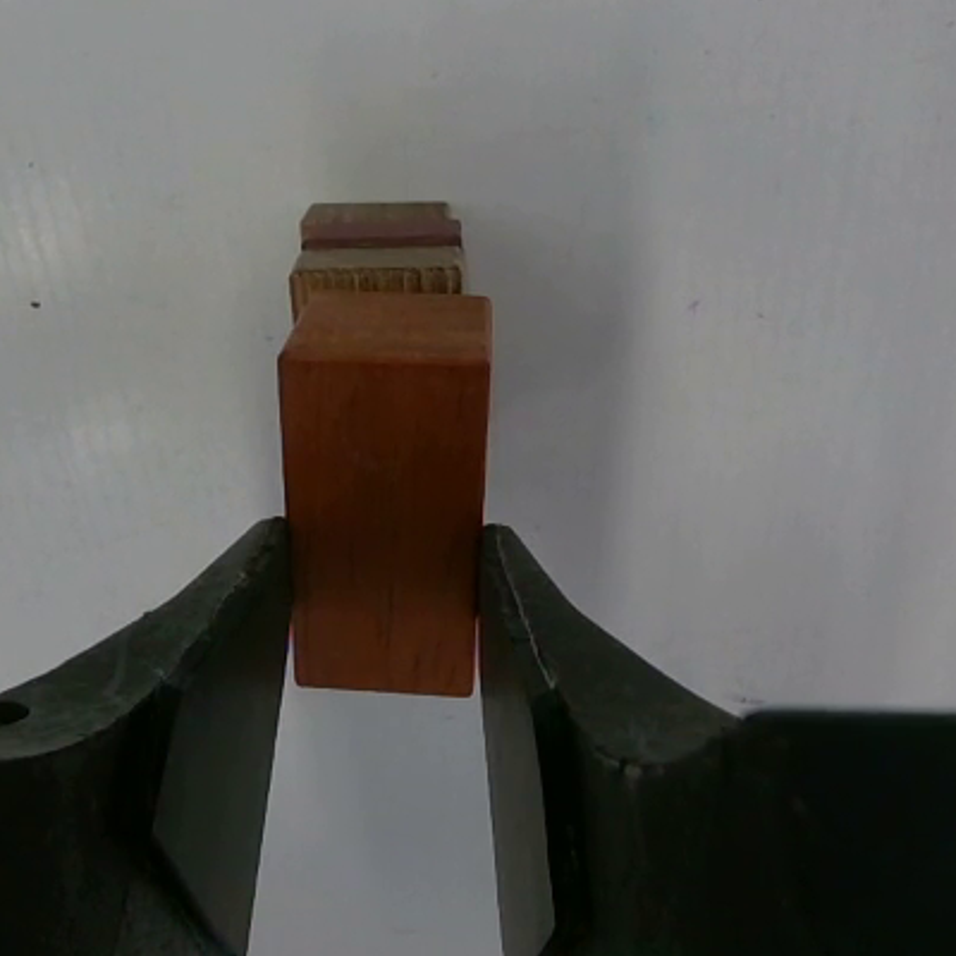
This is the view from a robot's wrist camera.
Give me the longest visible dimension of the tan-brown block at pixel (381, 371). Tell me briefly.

Tip to tip, the tan-brown block at pixel (381, 371) measures about 6.6 centimeters.

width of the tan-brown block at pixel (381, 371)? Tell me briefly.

The true width of the tan-brown block at pixel (381, 371) is 3.0 centimeters.

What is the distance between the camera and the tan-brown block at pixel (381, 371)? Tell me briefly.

Measured from the camera, the tan-brown block at pixel (381, 371) is 13.6 centimeters away.

